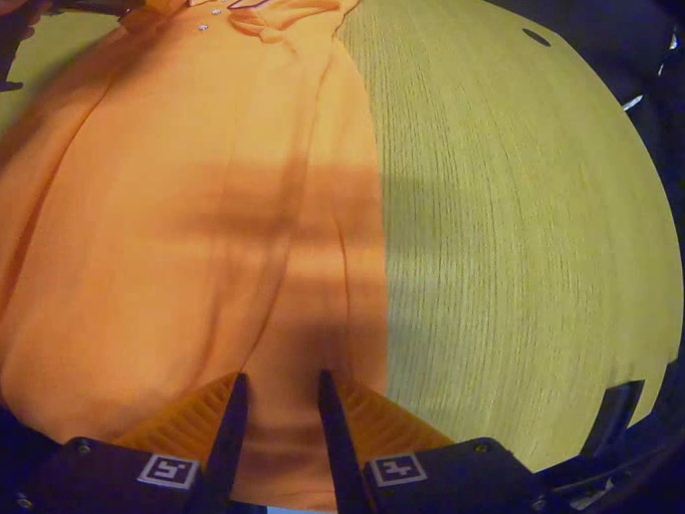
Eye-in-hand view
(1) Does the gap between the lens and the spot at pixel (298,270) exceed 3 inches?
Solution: Yes
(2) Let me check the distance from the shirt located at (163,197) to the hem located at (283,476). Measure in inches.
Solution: Approximately 7.2 inches.
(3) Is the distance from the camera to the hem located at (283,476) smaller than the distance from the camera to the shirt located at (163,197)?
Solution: Yes
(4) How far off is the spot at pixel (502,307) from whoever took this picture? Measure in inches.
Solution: I'd say 6.7 inches.
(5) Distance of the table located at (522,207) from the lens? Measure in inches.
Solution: Approximately 7.6 inches.
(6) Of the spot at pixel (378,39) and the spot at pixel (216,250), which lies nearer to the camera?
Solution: Looks like the spot at pixel (216,250).
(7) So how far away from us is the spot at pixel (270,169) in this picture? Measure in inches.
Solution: Roughly 6.5 inches.
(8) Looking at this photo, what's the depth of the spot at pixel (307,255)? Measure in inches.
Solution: I'd say 6.3 inches.
